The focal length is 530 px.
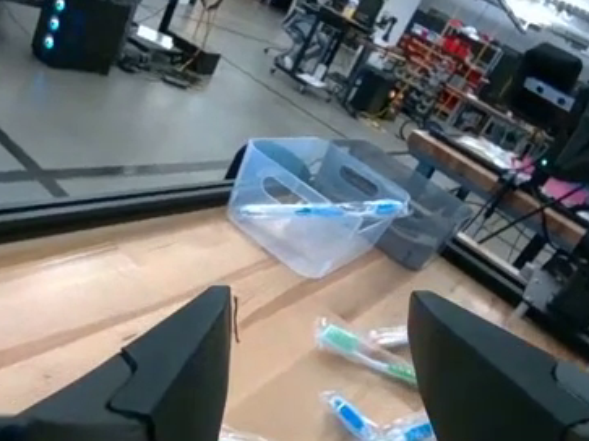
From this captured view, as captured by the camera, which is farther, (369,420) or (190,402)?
(369,420)

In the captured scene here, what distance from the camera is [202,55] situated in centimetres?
452.2

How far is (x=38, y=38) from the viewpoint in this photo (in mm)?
3247

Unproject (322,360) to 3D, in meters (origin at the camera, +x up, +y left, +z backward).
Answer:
(-0.109, -0.021, -0.407)

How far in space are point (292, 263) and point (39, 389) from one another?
285 mm

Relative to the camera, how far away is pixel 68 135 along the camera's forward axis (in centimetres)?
253.3

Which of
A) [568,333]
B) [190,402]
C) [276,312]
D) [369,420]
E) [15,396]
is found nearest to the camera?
[190,402]

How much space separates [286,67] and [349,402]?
543.6cm

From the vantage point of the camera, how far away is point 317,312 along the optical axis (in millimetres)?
465

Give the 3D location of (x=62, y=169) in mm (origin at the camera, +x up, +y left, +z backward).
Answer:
(220, 1001, -2221)

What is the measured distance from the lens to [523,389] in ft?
0.22

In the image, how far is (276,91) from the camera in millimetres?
5327

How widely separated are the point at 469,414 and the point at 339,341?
359mm

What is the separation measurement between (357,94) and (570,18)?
197.5cm

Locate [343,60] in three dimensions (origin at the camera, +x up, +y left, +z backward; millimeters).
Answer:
(1671, -503, -5557)

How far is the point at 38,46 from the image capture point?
3239 millimetres

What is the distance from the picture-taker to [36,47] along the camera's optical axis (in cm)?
325.4

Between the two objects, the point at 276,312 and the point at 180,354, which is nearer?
the point at 180,354

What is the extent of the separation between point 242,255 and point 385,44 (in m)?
5.13

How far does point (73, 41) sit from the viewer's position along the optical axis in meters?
3.26

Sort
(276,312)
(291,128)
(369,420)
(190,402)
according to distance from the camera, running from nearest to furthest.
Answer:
(190,402) → (369,420) → (276,312) → (291,128)

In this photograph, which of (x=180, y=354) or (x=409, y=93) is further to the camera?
(x=409, y=93)

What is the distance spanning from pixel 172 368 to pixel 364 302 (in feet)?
1.54
